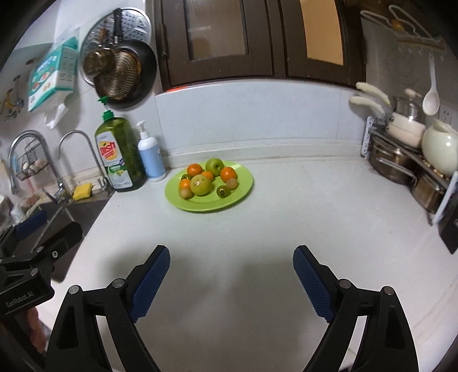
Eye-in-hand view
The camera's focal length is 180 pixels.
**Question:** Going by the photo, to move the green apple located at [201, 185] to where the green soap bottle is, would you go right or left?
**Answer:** Left.

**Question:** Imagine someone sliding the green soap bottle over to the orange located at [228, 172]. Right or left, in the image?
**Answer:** Right.

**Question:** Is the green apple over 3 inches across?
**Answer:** No.

